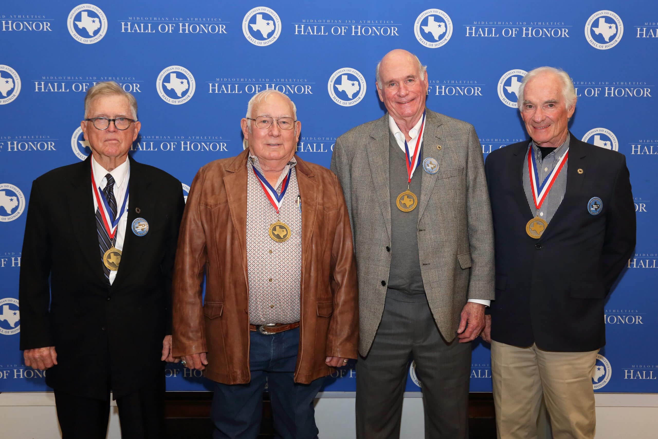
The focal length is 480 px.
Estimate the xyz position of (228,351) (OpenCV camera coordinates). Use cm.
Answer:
(-47, 62, 228)

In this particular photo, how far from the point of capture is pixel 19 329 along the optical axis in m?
3.41

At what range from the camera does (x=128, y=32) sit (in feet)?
10.5

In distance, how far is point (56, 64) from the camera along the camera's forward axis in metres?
3.22

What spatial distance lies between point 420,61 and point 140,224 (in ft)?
6.40

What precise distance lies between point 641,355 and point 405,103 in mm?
2578

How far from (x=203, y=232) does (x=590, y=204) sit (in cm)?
190

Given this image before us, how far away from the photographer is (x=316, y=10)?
3221 millimetres

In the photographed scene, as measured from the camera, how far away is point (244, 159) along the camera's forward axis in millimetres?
2418

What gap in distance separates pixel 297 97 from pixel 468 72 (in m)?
1.17

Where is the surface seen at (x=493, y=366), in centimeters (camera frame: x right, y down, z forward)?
(90, 81, 266)

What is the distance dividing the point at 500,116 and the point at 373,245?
5.14 feet

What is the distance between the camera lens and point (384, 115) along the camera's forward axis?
2785mm

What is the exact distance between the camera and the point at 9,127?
325 cm

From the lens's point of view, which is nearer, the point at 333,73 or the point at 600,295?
the point at 600,295

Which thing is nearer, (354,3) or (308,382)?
(308,382)

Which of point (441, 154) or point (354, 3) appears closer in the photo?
point (441, 154)

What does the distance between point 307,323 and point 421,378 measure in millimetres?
754

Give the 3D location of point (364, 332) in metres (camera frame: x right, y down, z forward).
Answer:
(0.18, 0.58, 2.49)

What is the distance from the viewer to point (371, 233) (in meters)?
2.44

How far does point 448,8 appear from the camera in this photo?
3221mm
